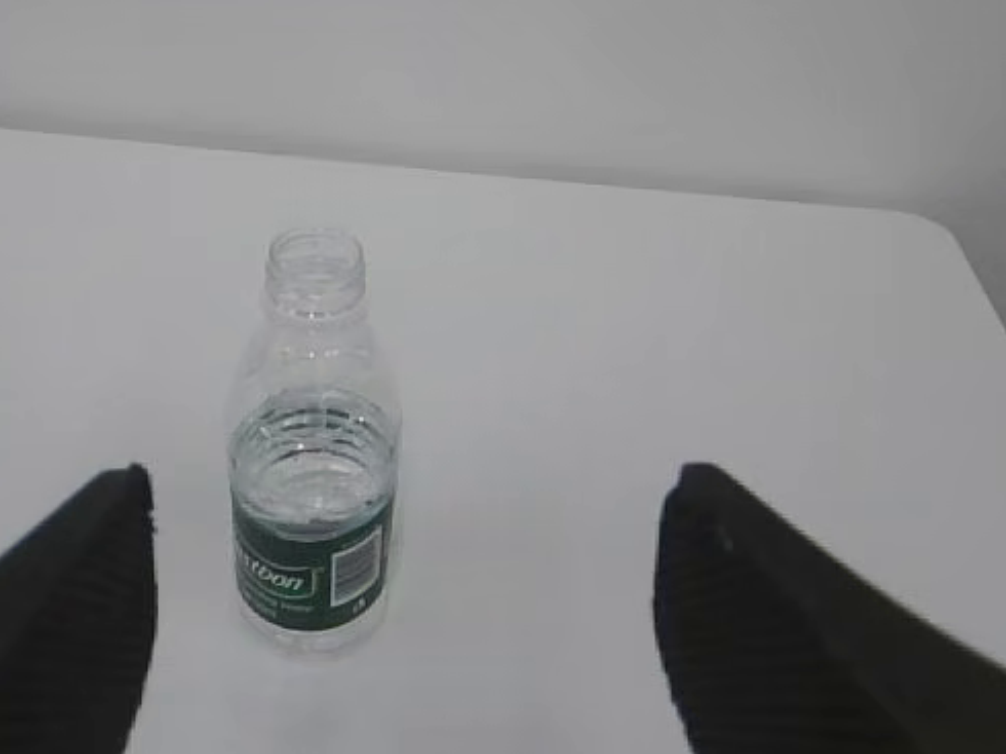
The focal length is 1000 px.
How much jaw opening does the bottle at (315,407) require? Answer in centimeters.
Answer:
5.6
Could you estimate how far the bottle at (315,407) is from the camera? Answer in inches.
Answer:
12.6
